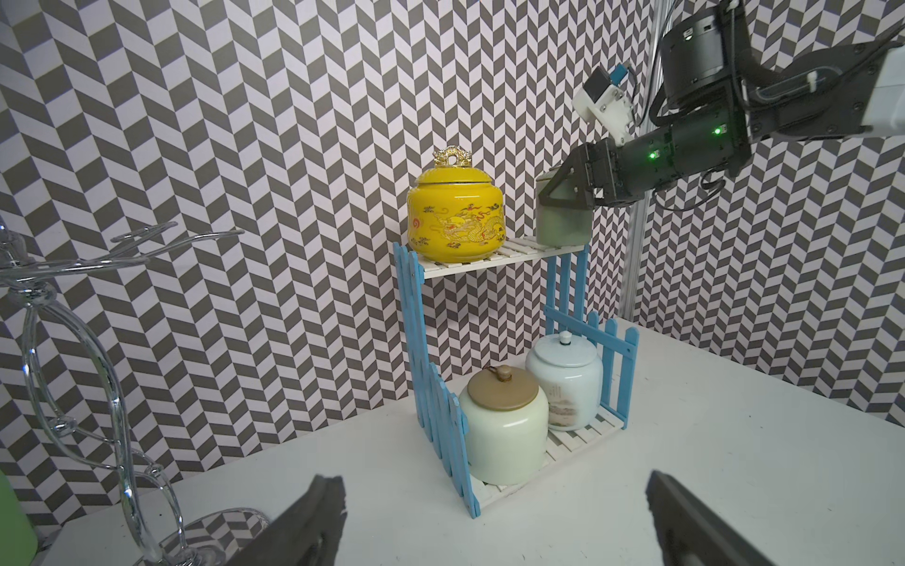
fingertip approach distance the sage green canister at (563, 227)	38.6 centimetres.
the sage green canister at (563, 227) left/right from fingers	Right: 11.9 centimetres.
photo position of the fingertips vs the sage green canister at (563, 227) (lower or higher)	Lower.
